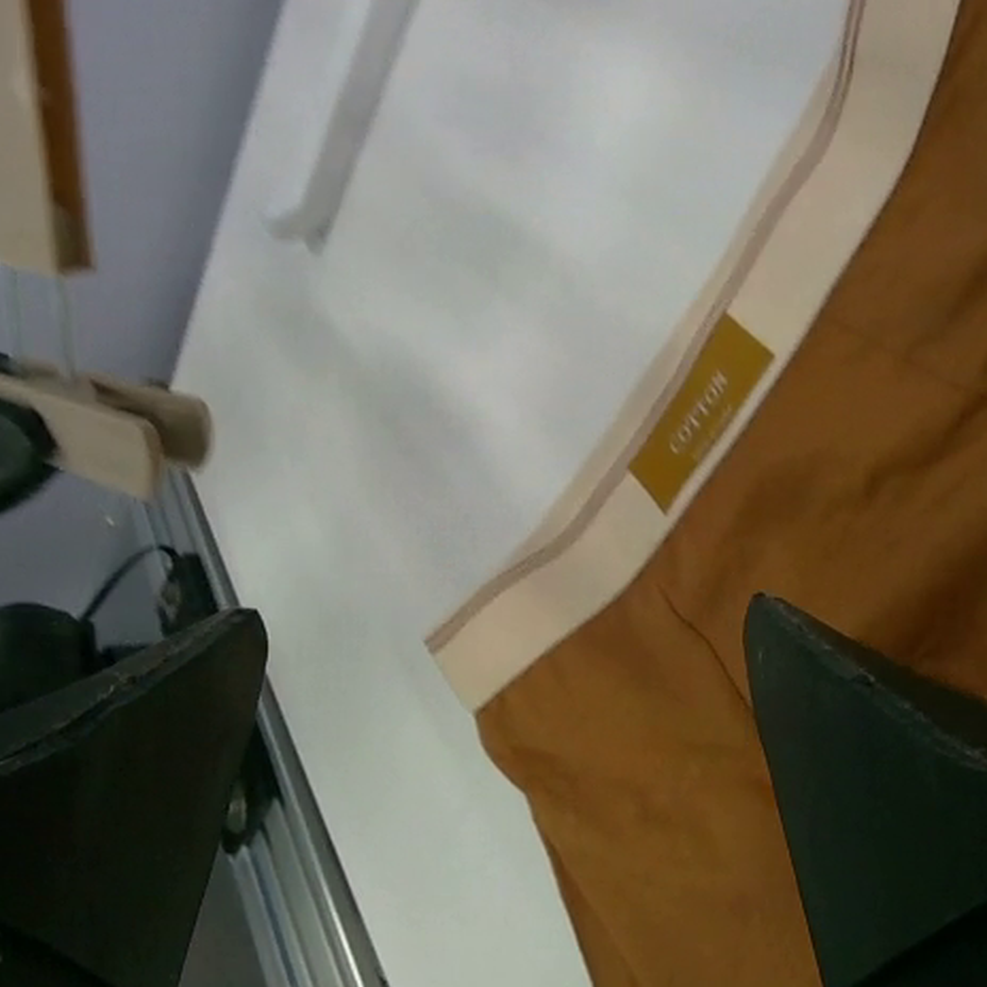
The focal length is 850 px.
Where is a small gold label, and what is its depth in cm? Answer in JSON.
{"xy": [732, 360], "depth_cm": 23.9}
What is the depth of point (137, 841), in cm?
10.1
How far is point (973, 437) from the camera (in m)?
0.186
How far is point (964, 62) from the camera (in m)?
0.190
